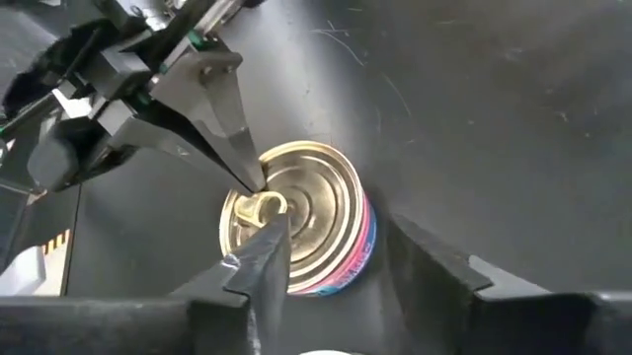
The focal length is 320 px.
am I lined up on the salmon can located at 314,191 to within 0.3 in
nope
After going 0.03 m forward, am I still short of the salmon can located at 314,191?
yep
